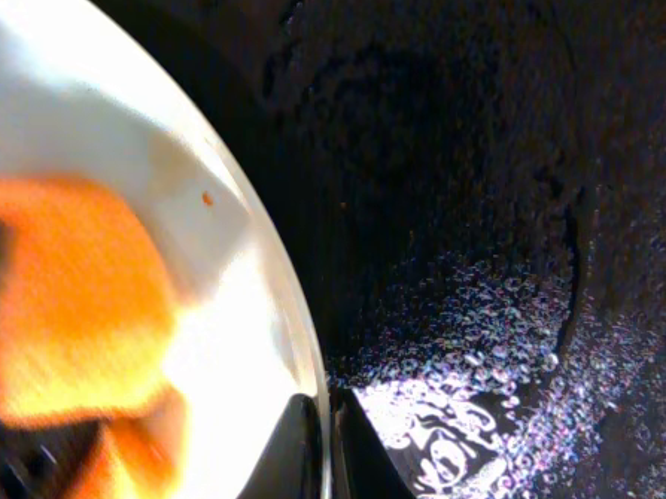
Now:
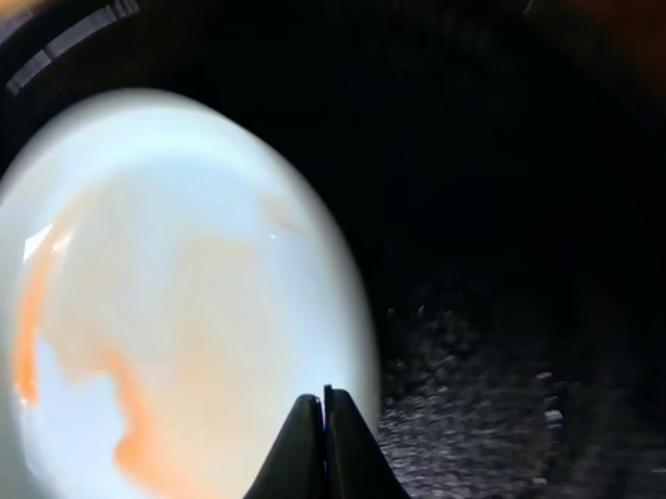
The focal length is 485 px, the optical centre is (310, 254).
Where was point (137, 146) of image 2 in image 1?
out of view
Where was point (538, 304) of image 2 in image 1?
[526, 37]
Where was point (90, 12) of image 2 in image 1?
out of view
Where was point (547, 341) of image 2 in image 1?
[550, 109]
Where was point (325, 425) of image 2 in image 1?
on the gripper
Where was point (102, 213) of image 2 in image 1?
out of view
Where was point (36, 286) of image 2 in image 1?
out of view
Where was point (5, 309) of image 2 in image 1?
out of view
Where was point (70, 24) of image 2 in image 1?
out of view
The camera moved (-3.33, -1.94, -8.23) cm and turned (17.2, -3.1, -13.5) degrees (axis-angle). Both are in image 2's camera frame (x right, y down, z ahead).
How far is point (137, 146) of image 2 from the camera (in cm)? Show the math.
Same point in image 1: out of view, so can't triangulate
Depth: about 19.7 cm
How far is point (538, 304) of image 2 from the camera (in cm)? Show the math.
Same point in image 1: (526, 37)
Lens distortion: small
Without the rotation = (526, 37) rotated by (-17.2, 3.1, 13.5) degrees = (569, 246)
Parallax in y = 246 - 304 = -58 px
Pixels from centre = 246 - 254 = -8 px
Depth = (focal length * move down - pixels from centre * move ahead) / parallax = (485 * (-1.94) - (-8) * (-8.23)) / (-58) = (-940.9 - 65.84) / (-58) = -1006.74 / (-58) = 17.4 cm
